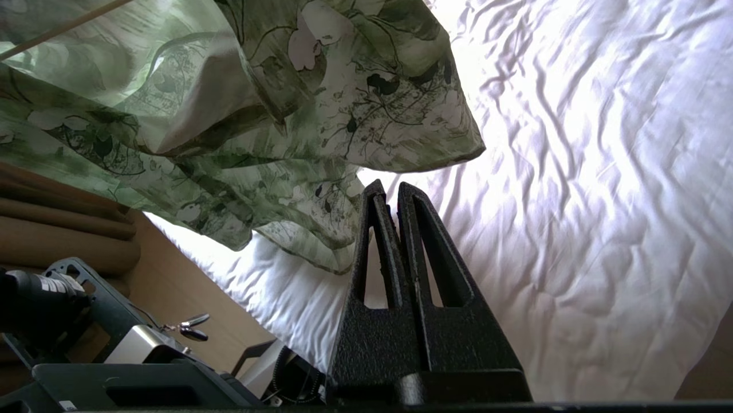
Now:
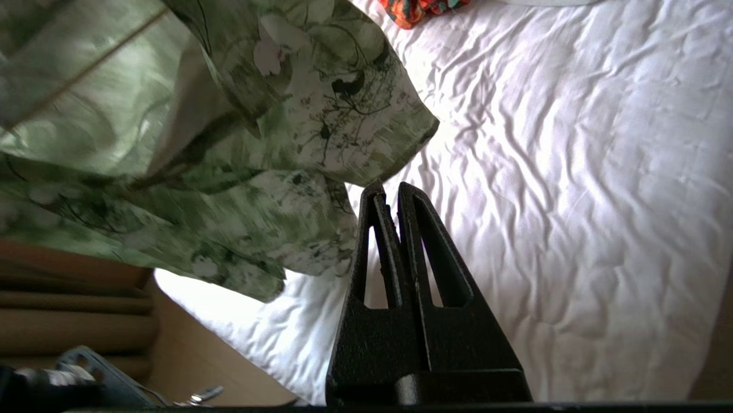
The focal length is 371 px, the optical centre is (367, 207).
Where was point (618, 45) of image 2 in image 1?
[679, 6]
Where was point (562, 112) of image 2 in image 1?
[603, 73]
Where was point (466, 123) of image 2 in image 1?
[494, 72]
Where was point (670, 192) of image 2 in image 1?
[706, 174]
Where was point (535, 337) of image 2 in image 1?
[534, 307]
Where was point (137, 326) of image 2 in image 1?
[117, 249]
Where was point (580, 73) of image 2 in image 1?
[631, 33]
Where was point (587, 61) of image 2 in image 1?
[640, 19]
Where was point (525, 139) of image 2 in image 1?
[556, 98]
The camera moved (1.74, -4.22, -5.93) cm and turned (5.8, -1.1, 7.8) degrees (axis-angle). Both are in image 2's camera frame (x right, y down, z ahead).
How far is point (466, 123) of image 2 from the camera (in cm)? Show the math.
Match in image 1: (494, 72)
Lens distortion: small
With the camera's turn undone = (494, 72) rotated by (-5.8, 1.1, -7.8) degrees = (481, 97)
Disparity in y = 97 - 123 = -26 px
Pixels from centre = 97 - 207 = -110 px
Depth = (focal length * move down - pixels from centre * move ahead) / disparity = (371 * (-4.22) - (-110) * (-5.93)) / (-26) = (-1565.62 - 652.3) / (-26) = -2217.92 / (-26) = 85.3 cm
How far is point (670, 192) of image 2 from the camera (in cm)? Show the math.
Match in image 1: (706, 174)
Lens distortion: small
With the camera's turn undone = (706, 174) rotated by (-5.8, 1.1, -7.8) degrees = (711, 165)
Disparity in x = 711 - 670 = 41 px
Pixels from centre = 711 - 367 = 344 px
Depth = (focal length * move right - pixels from centre * move ahead) / disparity = (371 * 1.74 - 344 * (-5.93)) / 41 = (645.54 - (-2039.92)) / 41 = 2685.46 / 41 = 65.5 cm
